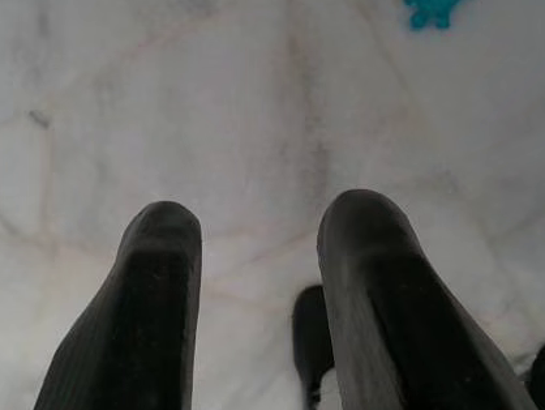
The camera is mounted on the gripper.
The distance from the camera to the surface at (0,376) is 64 cm.
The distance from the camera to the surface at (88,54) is 67 cm.
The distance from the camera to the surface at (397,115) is 67 cm.
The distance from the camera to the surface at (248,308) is 65 cm.
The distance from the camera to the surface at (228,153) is 66 cm.
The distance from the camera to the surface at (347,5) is 68 cm.
